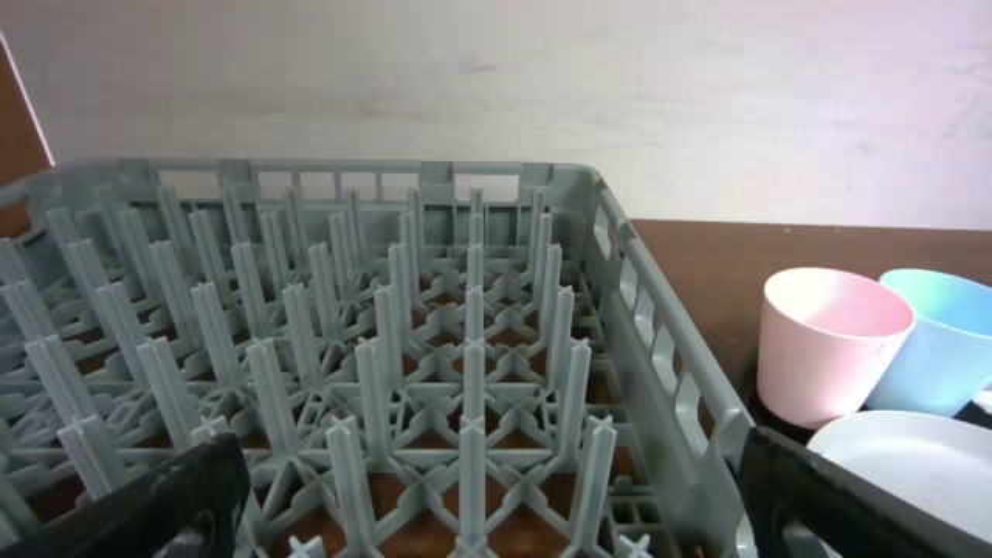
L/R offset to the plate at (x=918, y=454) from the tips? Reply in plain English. Close to 10.0 inches right.
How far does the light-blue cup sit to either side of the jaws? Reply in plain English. Should be 10.6 inches right.
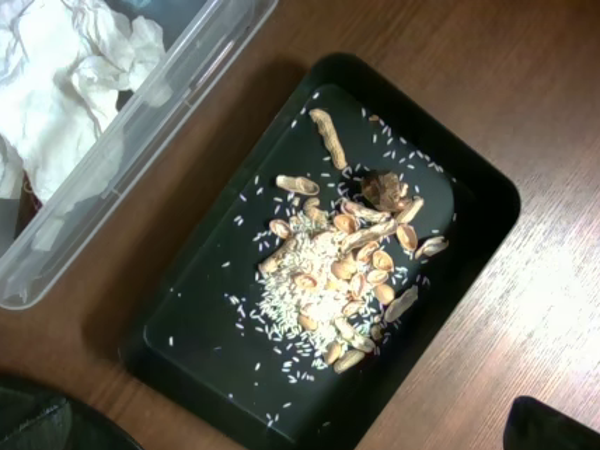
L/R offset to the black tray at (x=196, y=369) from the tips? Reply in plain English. Close to 2.8 inches left.
